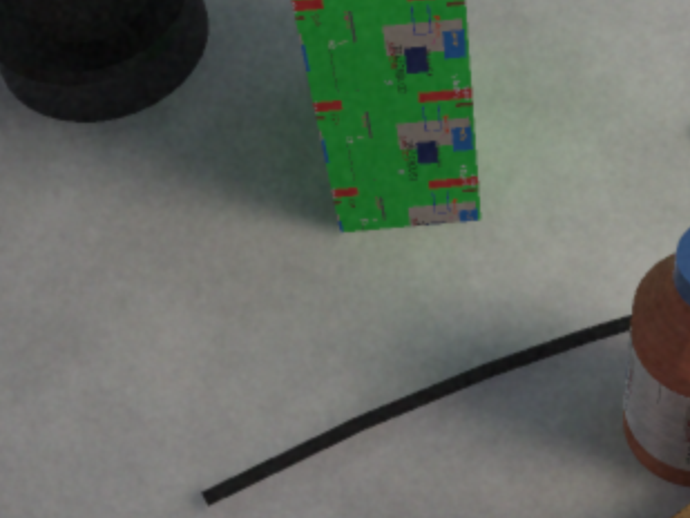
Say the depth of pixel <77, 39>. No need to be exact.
0.69 m
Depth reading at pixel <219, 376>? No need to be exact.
0.63 m
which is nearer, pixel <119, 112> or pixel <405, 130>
pixel <405, 130>
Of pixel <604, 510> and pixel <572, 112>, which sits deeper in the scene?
pixel <572, 112>
